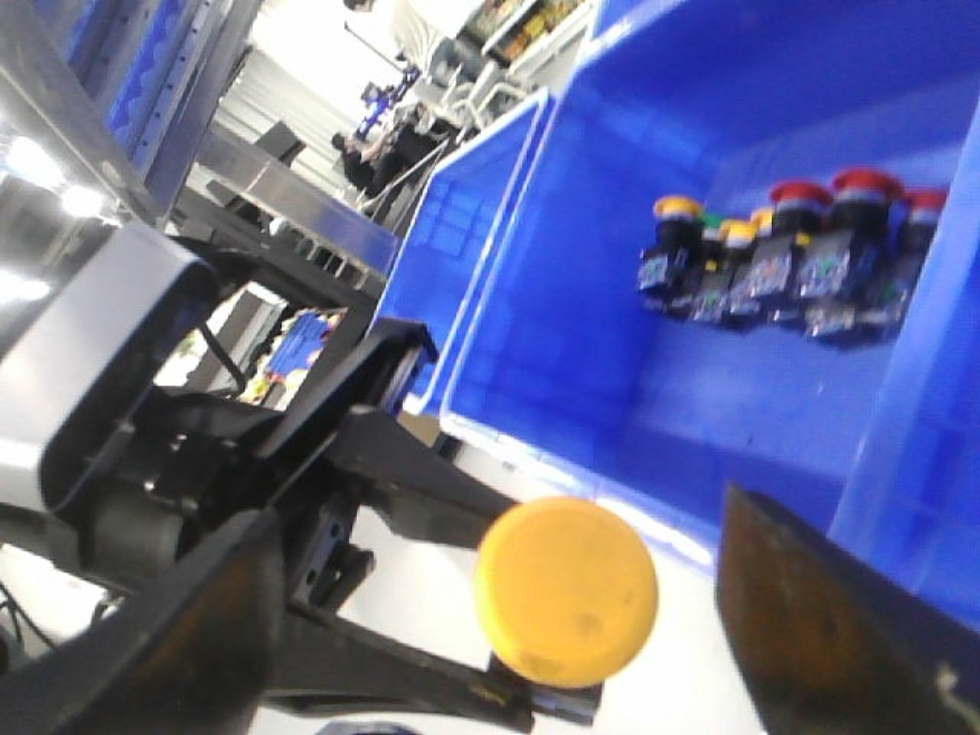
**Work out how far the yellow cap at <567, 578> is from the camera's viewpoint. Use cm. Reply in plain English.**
Relative to the camera, the yellow cap at <567, 578> sits at a depth of 15.7 cm.

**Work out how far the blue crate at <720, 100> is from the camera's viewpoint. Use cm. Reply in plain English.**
Relative to the camera, the blue crate at <720, 100> sits at a depth of 58.3 cm.

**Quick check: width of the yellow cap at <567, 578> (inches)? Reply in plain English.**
The yellow cap at <567, 578> measures 1.5 in across.

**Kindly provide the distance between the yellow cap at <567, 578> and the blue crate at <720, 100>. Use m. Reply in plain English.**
The distance of the yellow cap at <567, 578> from the blue crate at <720, 100> is about 0.515 m.

